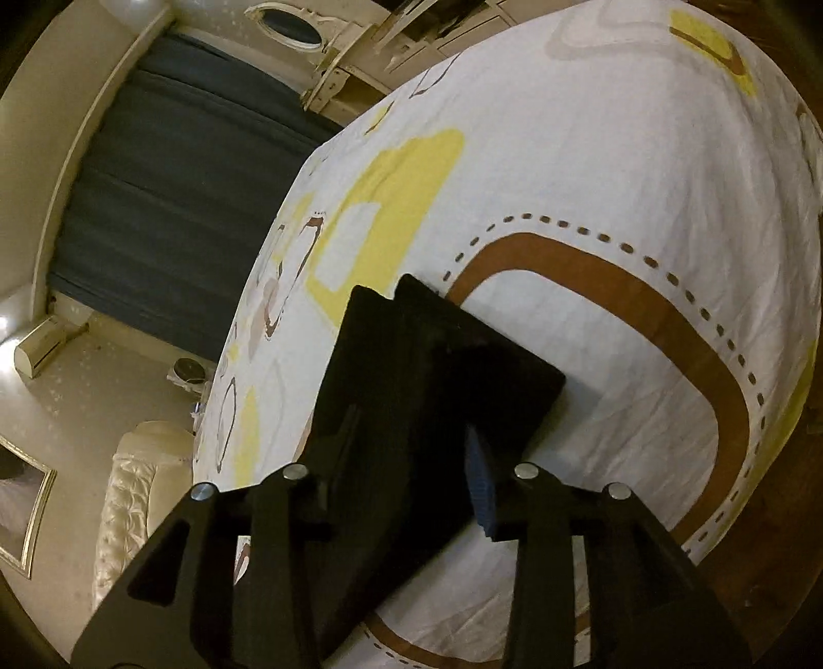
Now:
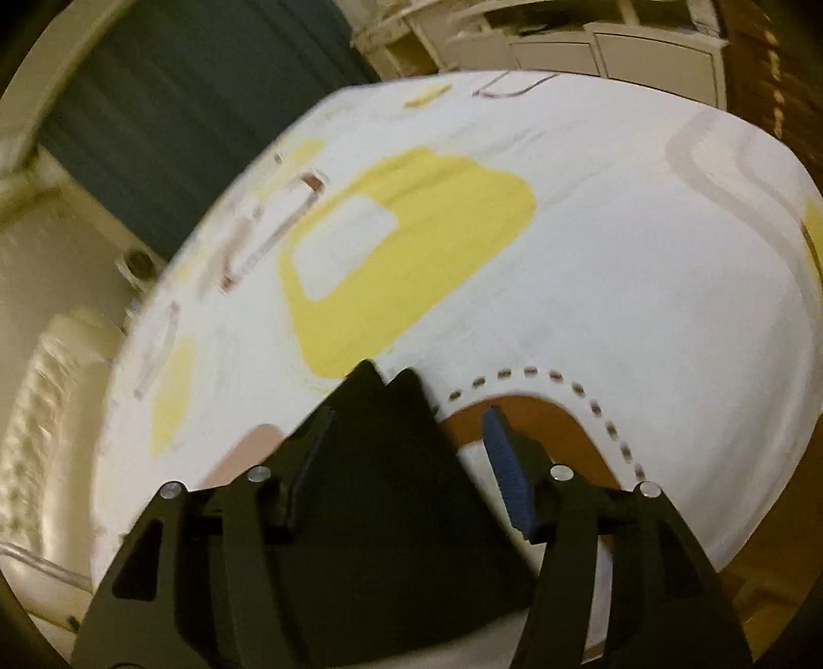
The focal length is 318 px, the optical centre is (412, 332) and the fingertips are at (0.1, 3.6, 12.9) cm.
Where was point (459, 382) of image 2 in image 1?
[446, 266]
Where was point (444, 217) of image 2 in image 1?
[409, 182]
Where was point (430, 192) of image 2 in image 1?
[396, 174]
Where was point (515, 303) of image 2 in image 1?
[468, 198]
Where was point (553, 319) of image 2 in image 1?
[496, 189]
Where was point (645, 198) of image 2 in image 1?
[537, 86]
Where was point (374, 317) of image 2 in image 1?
[379, 269]
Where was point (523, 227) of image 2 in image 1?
[460, 153]
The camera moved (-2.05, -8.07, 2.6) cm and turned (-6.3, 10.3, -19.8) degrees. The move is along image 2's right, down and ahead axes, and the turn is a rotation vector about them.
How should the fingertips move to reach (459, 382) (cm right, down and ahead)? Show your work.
In image 1: (446, 266)
Lens distortion: small
Without the rotation = (446, 266) rotated by (6.3, -10.3, 19.8) degrees = (417, 236)
Parallax in y = 236 - 382 = -146 px
Pixels from centre = 236 - 332 = -96 px
Depth = (focal length * move down - pixels from centre * move ahead) / parallax = (318 * (-8.07) - (-96) * 2.6) / (-146) = (-2566.26 - (-249.6)) / (-146) = -2316.66 / (-146) = 15.9 cm
Right of the camera = (x - centre x) * depth / focal length = (459 - 412) * 15.9 / 318 = 2.4 cm
Down from the camera = (y - centre y) * depth / focal length = (382 - 332) * 15.9 / 318 = 2.5 cm
From the fingertips = (right, down, depth) - fingertips = (2.4, 2.5, 15.9) - (0.1, 3.6, 12.9) = (2.3, -1.1, 3.0) cm
Would closing now pinch that exact spot? no
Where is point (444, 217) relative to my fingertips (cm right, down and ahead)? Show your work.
In image 1: (409, 182)
Lens distortion: too large to triangulate
Estimated depth ≈ 22.4 cm
Right of the camera ≈ 2.4 cm
Down from the camera ≈ -8.5 cm
From the fingertips = (right, down, depth) - fingertips = (2.4, -8.5, 22.4) - (0.1, 3.6, 12.9) = (2.3, -12.1, 9.5) cm
Would closing now pinch that exact spot? no
